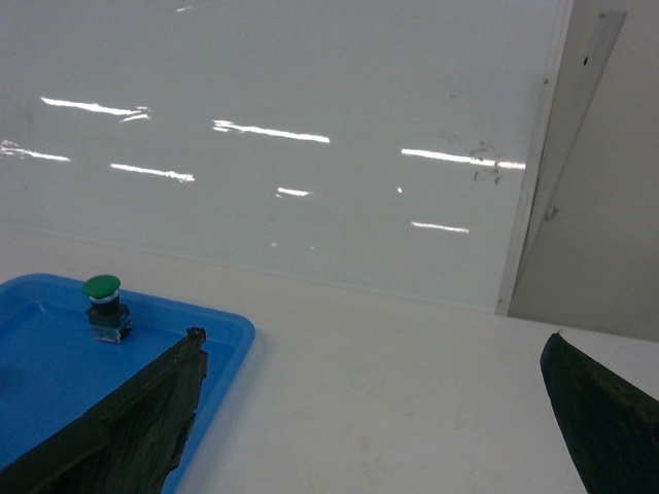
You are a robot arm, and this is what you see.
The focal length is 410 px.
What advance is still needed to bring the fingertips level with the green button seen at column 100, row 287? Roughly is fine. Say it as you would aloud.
twenty-eight centimetres
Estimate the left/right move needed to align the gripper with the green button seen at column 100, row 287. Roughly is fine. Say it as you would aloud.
left by twenty-seven centimetres
